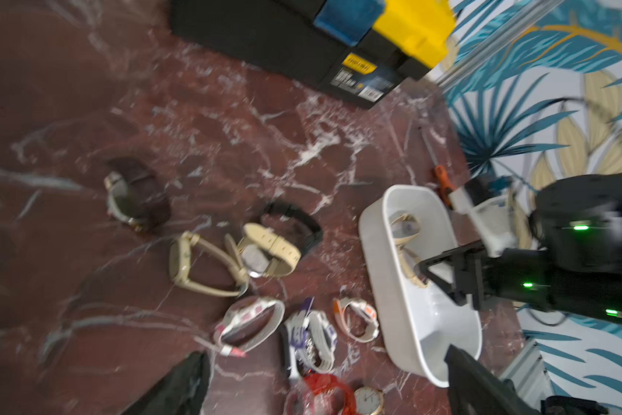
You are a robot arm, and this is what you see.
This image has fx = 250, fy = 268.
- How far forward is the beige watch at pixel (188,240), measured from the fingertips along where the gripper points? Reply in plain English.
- In the pointing direction, the distance still to close between the jaws and the beige watch at pixel (188,240) is 11.6 centimeters.
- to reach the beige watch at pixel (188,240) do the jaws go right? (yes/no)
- No.
